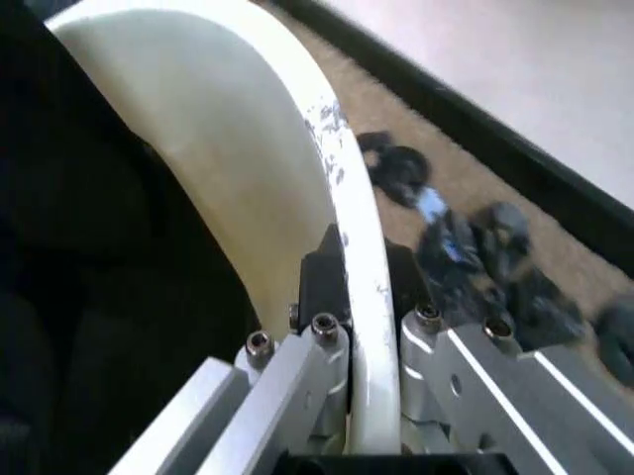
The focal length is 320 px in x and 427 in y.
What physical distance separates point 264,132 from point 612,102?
26.1cm

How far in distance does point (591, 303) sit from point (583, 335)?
0.085 ft

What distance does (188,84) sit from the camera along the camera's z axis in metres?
0.168

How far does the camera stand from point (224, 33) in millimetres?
135

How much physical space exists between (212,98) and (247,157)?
0.029 metres

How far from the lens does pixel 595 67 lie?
23.4 centimetres

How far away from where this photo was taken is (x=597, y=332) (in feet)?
0.962

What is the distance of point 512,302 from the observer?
0.317 metres

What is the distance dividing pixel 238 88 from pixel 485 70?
26.7cm

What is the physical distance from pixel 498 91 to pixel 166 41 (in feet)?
0.981

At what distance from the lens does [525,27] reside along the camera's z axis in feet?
0.850

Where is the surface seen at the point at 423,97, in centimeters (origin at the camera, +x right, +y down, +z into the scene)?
(13.5, -13.2, 39.8)

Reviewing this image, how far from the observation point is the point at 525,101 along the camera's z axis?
29.5 cm

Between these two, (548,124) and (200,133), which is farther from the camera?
(548,124)

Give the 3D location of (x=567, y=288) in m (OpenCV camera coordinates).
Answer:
(0.245, 0.036, 0.311)

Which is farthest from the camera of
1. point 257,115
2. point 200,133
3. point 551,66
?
point 551,66

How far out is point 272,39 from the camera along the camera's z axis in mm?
129

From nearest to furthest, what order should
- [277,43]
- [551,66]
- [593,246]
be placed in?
[277,43] < [551,66] < [593,246]

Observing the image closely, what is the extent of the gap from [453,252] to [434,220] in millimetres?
36

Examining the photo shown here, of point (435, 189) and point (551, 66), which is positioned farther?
point (435, 189)

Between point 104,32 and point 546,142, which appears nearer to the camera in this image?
point 104,32

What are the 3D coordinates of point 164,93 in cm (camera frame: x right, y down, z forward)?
(-8.2, -6.0, 17.7)

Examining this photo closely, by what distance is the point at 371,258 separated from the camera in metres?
0.096
